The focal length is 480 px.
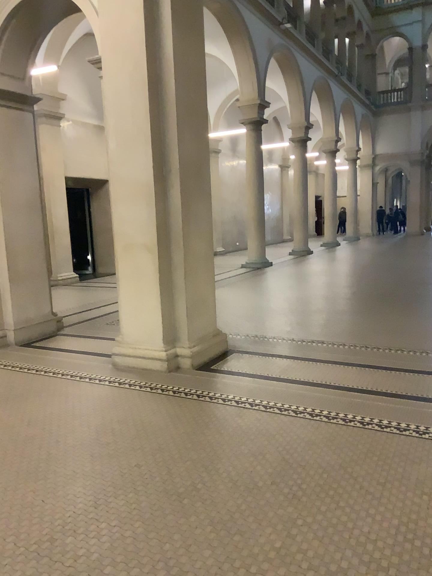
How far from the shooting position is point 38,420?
3.70 metres

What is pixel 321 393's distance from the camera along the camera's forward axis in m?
4.01

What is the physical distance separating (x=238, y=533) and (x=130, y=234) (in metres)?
3.23

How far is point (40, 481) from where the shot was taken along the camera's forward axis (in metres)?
2.83

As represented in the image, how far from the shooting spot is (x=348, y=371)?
4.47m

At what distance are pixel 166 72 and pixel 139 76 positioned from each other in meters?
0.27

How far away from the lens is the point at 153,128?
15.6ft

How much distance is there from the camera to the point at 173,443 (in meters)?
3.24

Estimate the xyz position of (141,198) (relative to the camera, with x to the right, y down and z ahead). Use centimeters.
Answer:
(-73, -84, 478)

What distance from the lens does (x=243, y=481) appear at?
2742mm

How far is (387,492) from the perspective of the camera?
8.48 ft

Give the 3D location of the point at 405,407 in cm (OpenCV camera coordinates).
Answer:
(146, 96, 367)

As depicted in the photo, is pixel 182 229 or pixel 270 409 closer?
pixel 270 409

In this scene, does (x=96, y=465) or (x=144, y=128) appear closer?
(x=96, y=465)

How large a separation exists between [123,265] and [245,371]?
1.66 m

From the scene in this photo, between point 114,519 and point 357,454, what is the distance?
152 cm

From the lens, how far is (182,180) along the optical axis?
4879 mm

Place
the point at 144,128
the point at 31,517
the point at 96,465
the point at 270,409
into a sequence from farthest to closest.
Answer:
the point at 144,128 > the point at 270,409 > the point at 96,465 > the point at 31,517

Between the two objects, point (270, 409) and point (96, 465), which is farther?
point (270, 409)

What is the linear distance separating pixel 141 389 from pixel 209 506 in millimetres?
1894

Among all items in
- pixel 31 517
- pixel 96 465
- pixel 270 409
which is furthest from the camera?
pixel 270 409

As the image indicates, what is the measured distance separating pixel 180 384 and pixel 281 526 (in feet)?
6.92

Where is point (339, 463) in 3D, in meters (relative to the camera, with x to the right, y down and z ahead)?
(0.76, 1.10, 2.89)
